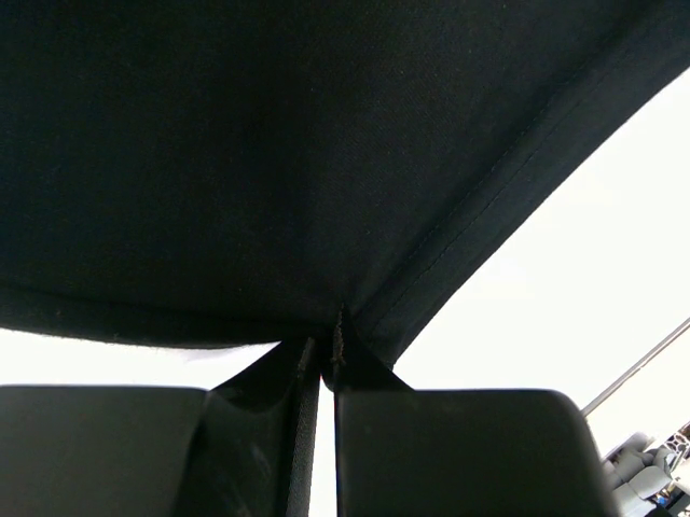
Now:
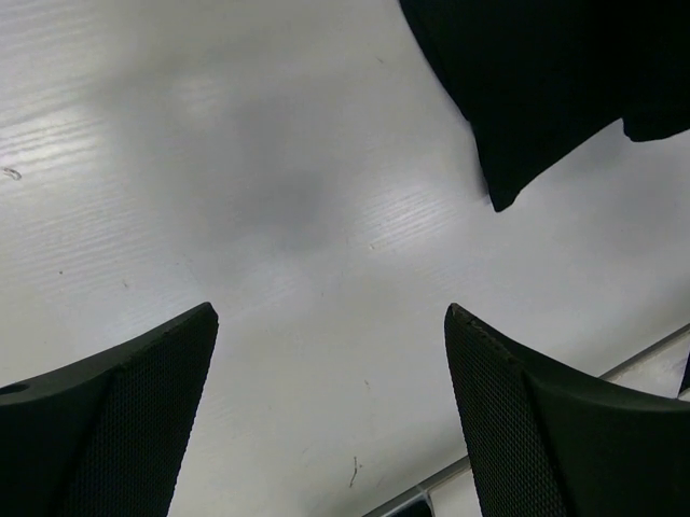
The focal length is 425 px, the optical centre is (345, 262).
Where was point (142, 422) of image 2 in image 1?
on the gripper
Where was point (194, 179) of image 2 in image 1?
out of view
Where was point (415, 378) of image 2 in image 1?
out of view
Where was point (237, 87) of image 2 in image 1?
out of view
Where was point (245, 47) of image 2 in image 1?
out of view
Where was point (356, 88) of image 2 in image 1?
out of view
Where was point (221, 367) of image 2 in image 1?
out of view
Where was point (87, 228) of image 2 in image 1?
out of view
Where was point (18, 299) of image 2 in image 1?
out of view
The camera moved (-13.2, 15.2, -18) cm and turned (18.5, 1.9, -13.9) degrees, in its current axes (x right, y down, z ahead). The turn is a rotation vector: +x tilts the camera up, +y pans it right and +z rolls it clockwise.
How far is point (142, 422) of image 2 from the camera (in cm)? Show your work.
In image 1: it moves with the camera, so can't triangulate
Depth by eye ≈ 9.7 cm
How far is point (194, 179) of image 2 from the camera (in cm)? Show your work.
In image 1: out of view, so can't triangulate
Depth by eye ≈ 24.7 cm
